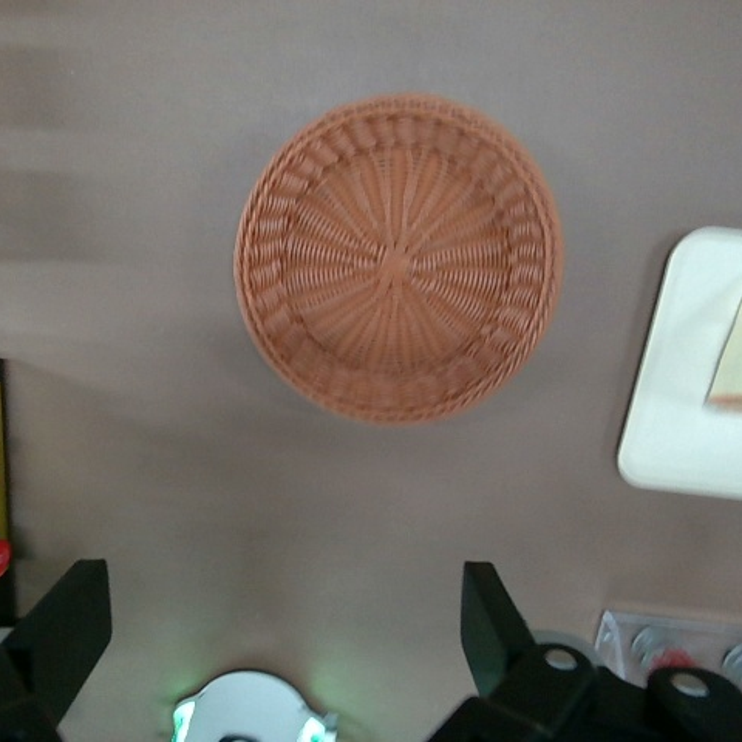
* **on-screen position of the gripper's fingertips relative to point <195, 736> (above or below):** above
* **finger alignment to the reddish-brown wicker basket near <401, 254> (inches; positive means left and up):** [-3.1, +4.0]
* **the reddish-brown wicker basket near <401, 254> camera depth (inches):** 22.5
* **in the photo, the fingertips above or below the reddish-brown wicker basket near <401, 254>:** below
